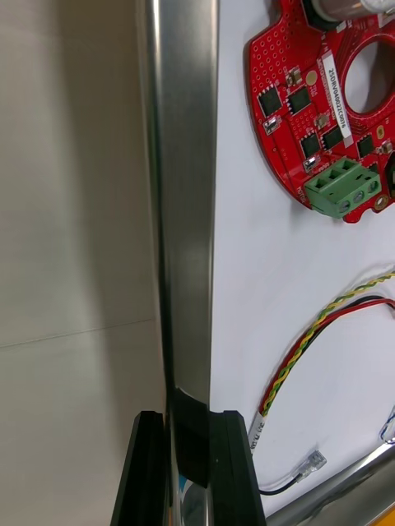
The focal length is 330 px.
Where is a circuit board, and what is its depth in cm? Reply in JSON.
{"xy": [295, 85], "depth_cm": 11.9}
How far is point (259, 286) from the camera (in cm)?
15.7
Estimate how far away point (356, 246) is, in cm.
16.2
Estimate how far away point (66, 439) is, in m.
0.144
